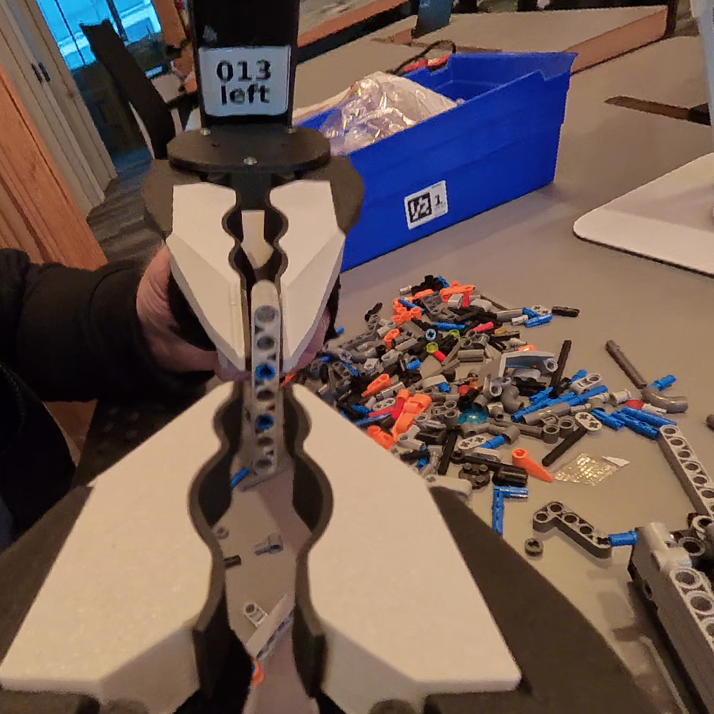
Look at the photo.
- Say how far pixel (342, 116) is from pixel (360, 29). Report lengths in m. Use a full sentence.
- The straight-line distance between pixel (342, 116) and pixel (360, 29) is 1.545 metres.
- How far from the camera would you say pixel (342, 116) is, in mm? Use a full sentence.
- The z-distance from the camera to pixel (342, 116) is 601 millimetres.
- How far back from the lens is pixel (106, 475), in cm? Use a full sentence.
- From the lens, pixel (106, 475) is about 8.7 centimetres away.
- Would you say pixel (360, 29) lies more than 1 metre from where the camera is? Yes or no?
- Yes
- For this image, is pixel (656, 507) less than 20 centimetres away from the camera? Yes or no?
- No
